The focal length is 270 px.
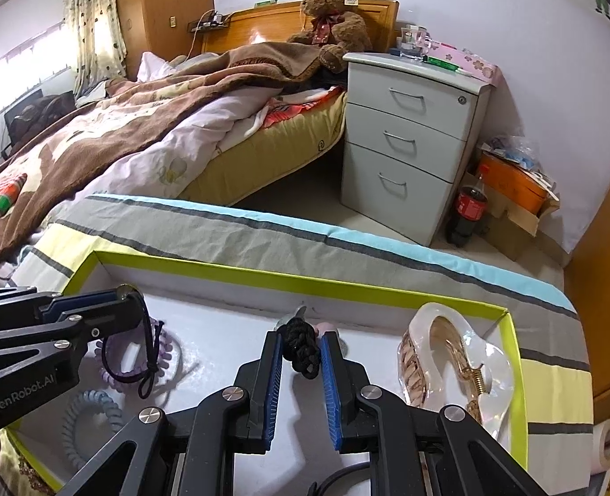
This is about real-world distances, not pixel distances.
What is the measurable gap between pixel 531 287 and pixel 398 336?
143mm

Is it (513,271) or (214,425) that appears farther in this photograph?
(513,271)

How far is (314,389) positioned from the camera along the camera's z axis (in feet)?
0.416

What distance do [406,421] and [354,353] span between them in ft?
0.263

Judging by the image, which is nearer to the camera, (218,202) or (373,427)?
(373,427)

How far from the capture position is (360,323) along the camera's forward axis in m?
0.147

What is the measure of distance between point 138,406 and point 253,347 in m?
0.078

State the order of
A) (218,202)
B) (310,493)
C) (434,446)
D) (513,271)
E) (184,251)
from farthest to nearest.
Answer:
(513,271)
(218,202)
(184,251)
(310,493)
(434,446)

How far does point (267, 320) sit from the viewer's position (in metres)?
0.154

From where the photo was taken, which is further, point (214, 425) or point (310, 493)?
point (310, 493)

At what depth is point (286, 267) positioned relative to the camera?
0.186 metres

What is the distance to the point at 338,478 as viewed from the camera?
86 millimetres

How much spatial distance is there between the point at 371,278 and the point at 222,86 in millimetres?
668

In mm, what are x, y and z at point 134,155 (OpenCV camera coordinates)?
(-344, -197, 459)

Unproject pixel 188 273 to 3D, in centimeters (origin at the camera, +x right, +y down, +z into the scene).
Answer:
(-6.9, 1.4, 15.1)

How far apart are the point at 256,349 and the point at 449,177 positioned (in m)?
0.766

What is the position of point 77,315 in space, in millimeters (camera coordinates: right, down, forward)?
(-112, 30, 96)

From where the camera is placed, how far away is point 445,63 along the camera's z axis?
677 mm

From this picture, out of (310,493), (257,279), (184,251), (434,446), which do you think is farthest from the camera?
(184,251)

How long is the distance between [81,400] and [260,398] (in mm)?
129

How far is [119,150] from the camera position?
50.6 centimetres

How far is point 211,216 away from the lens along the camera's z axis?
225 mm

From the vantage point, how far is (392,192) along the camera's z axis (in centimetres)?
87.7
